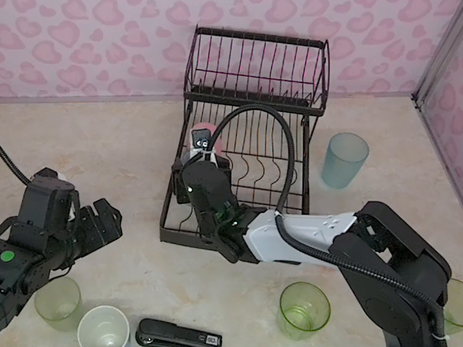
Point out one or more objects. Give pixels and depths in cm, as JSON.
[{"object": "white mug blue handle", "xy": [103, 333], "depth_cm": 84.9}, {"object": "black stapler", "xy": [162, 334], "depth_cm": 80.7}]
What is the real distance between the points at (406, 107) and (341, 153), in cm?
36.1
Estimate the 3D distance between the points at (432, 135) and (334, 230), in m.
0.80
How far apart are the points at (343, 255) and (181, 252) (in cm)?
47.0
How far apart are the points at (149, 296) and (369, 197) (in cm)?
52.1
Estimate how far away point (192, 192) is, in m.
0.74
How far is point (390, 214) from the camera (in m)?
0.56
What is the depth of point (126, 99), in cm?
124.1
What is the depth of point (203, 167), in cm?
75.6
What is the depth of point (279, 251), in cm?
66.5
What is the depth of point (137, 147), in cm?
112.7
